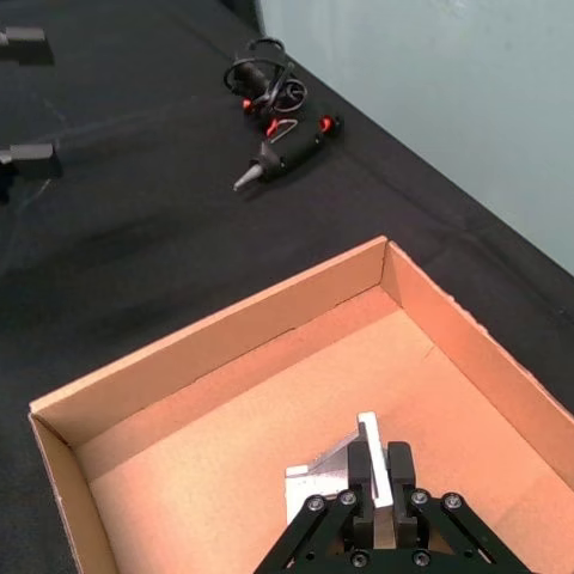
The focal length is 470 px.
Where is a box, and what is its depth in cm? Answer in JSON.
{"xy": [168, 447], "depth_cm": 23.5}
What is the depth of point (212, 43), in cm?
51.5
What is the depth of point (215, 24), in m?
0.546
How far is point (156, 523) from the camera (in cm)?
21.3
